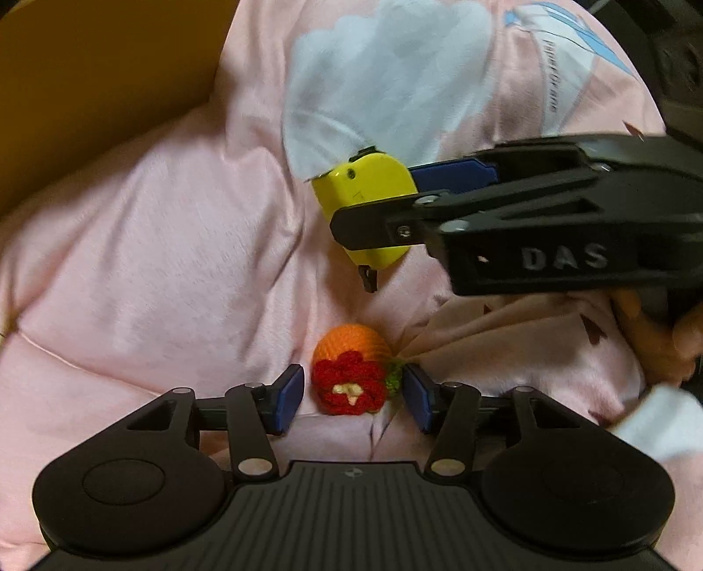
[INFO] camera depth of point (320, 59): 13 centimeters.
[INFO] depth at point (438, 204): 10 centimeters.
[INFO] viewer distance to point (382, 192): 14 centimeters.
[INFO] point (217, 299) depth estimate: 12 centimeters.
